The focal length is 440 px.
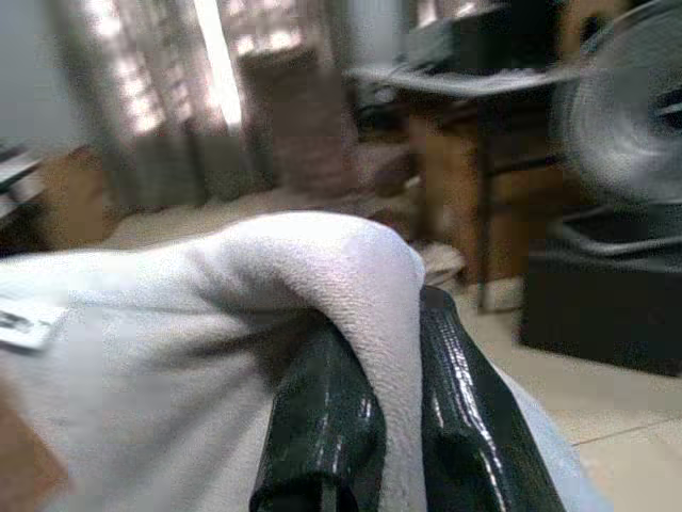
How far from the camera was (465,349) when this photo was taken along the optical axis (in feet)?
0.216

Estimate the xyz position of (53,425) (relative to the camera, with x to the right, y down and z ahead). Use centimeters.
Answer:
(-6.6, 3.8, 9.9)

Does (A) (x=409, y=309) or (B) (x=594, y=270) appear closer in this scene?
(A) (x=409, y=309)

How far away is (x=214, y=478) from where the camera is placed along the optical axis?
0.094m

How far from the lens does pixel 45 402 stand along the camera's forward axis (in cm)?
10.0

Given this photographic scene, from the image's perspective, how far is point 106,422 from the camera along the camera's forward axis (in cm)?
9.7

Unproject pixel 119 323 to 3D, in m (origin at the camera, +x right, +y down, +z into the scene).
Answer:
(-0.053, 0.016, 0.101)

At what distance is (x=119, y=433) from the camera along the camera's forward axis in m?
0.097

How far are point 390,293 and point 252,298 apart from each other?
31 mm

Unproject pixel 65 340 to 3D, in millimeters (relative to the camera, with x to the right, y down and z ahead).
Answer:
(-67, 20, 103)

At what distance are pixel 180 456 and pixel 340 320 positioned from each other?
5.7 cm

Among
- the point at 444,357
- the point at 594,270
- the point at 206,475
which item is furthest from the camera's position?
the point at 594,270

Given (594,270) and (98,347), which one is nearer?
(98,347)

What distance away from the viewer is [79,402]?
9.9 centimetres

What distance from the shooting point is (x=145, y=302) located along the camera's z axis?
0.100 m

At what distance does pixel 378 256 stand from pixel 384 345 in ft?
0.051

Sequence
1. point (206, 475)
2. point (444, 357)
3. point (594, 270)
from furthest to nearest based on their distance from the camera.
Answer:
1. point (594, 270)
2. point (206, 475)
3. point (444, 357)

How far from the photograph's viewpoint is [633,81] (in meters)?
0.936

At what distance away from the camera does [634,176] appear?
0.963m

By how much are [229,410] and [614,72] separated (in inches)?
44.37

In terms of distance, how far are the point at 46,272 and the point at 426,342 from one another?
0.105 meters

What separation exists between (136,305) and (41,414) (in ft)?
0.108
